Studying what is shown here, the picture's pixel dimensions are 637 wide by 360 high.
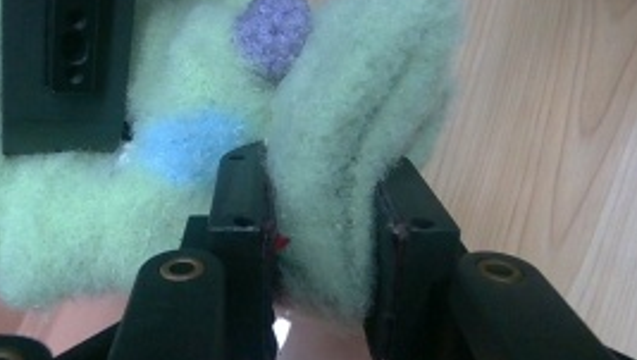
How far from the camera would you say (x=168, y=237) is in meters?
0.097

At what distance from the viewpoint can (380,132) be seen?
0.284 ft

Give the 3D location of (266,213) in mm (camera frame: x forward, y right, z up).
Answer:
(79, -8, -5)

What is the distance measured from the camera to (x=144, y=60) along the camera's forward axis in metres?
0.117

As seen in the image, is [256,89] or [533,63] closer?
[256,89]

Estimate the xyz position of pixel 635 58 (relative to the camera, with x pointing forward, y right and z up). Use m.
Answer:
(0.235, 0.134, 0.052)

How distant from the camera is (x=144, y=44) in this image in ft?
0.386

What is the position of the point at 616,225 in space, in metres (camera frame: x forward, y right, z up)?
(0.216, 0.116, -0.018)

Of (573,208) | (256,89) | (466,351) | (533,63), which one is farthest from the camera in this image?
(533,63)

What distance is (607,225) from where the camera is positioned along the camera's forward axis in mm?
217

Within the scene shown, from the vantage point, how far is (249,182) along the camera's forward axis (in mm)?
85

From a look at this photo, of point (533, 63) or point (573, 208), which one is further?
point (533, 63)

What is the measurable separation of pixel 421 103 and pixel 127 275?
0.067 metres

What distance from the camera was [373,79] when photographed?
3.24 inches

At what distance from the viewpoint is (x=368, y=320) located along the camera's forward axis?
0.087 metres

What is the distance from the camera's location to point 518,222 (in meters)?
0.227

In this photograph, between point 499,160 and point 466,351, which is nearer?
point 466,351

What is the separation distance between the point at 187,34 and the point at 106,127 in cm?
2.8

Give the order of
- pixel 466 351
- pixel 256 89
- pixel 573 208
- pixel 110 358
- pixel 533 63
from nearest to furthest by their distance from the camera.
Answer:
pixel 110 358
pixel 466 351
pixel 256 89
pixel 573 208
pixel 533 63

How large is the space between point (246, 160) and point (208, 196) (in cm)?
1.1

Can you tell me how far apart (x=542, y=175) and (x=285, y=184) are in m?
0.175

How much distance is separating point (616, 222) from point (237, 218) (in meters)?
0.191

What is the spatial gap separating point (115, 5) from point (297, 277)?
0.179 ft
